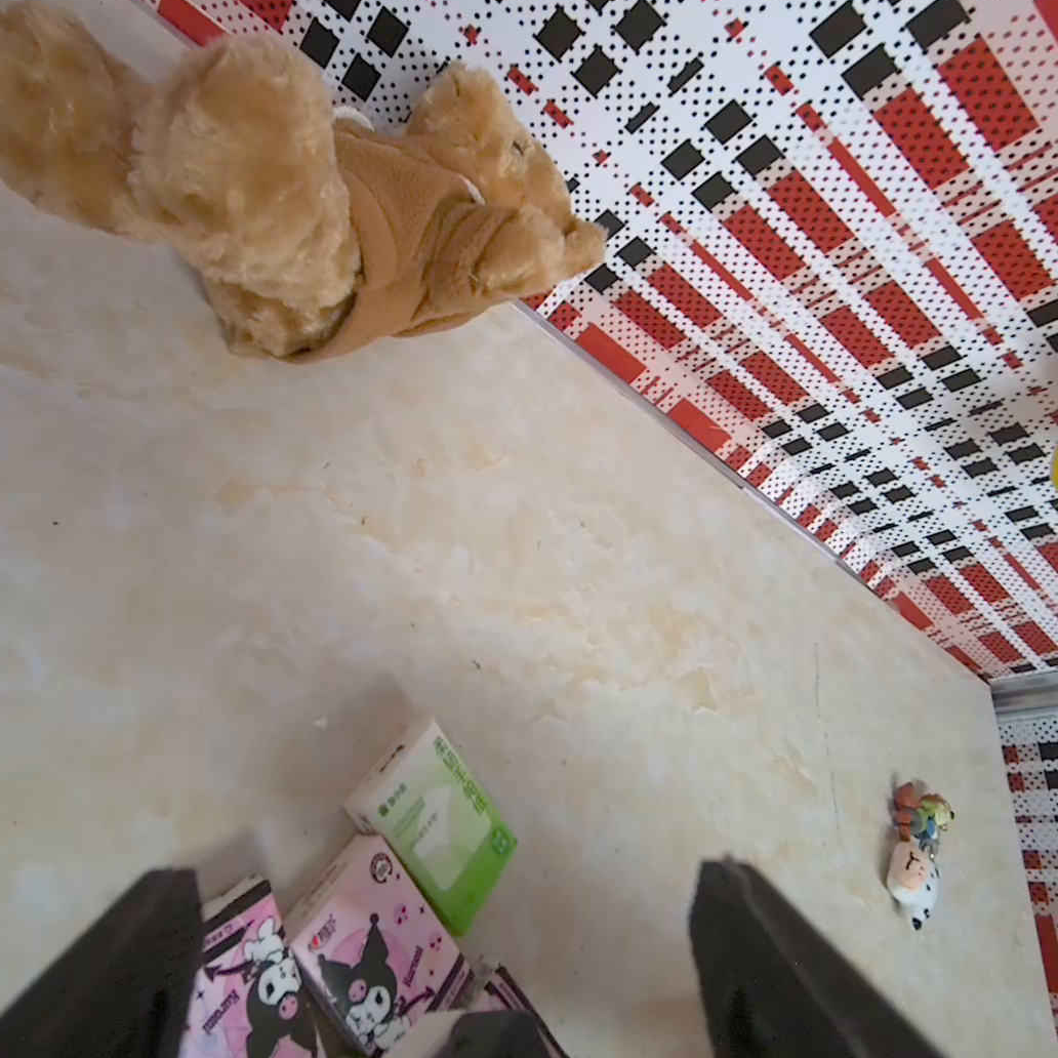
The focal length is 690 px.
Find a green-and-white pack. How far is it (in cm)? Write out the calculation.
Location: (417, 802)
Edges: (383, 759), (493, 885)
Size in the image = √((493 - 383)² + (885 - 759)²) = 167 px
Physical size ≈ 7.7 cm
Depth = focal length × physical size / size in the image = 690 × 7.7 / 167 = 31.8 cm
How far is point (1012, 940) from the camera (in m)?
0.661
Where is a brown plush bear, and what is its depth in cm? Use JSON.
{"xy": [349, 238], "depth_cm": 29.1}
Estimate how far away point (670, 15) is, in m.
0.389
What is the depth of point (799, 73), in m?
0.397
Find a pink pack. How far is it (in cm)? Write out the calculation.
Location: (383, 964)
Edges: (313, 985), (428, 905)
Size in the image = √((428 - 313)² + (985 - 905)²) = 140 px
Physical size ≈ 5.4 cm
Depth = focal length × physical size / size in the image = 690 × 5.4 / 140 = 26.6 cm
